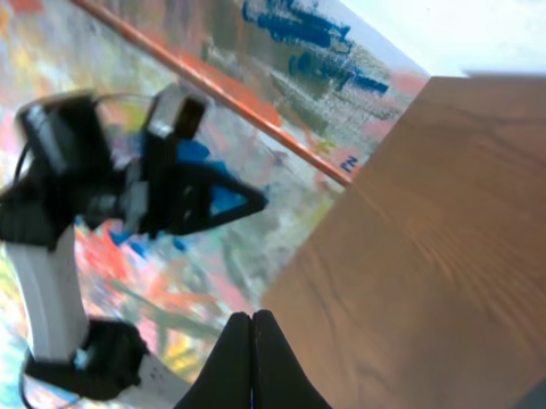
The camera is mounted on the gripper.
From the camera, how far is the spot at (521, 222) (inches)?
The depth is 21.6 inches.
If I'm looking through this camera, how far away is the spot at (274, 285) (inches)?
The spot at (274, 285) sits about 45.3 inches away.
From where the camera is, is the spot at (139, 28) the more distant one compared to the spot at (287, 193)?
no
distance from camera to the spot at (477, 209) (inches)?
Close to 24.7 inches.
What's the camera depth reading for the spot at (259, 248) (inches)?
About 56.1 inches.
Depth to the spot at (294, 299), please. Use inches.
39.1 inches, roughly.
